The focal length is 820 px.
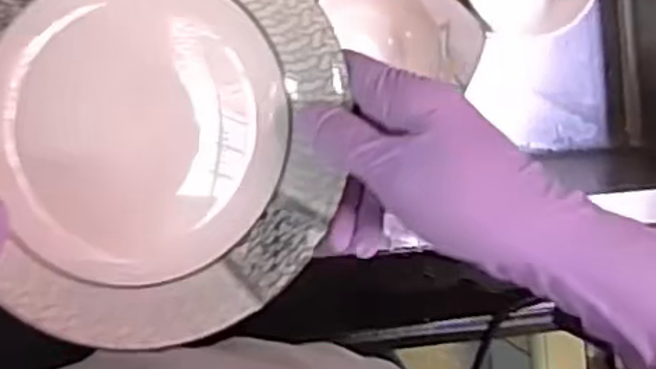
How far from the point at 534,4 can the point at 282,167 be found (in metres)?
0.475

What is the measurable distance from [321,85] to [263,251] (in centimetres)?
7.6

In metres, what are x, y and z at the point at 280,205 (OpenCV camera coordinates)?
(-0.022, 0.009, 0.368)

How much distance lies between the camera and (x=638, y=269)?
13.60 inches

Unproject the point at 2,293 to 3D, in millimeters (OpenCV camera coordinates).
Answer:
(-124, 42, 307)

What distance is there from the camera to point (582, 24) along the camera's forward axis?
2.561 ft

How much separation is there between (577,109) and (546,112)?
3.2 cm

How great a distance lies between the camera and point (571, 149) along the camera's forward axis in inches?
31.61

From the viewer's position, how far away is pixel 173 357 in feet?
1.517

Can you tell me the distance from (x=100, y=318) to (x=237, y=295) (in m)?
0.058

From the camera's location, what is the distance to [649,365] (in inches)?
13.50

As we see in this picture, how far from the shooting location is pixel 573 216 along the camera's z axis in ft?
1.092

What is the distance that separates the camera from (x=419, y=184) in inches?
12.85

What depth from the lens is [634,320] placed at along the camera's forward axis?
33.6cm

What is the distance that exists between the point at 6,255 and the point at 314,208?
0.428 ft

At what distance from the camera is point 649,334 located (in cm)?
33.9

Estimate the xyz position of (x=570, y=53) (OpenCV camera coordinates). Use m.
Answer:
(0.222, -0.122, 0.780)
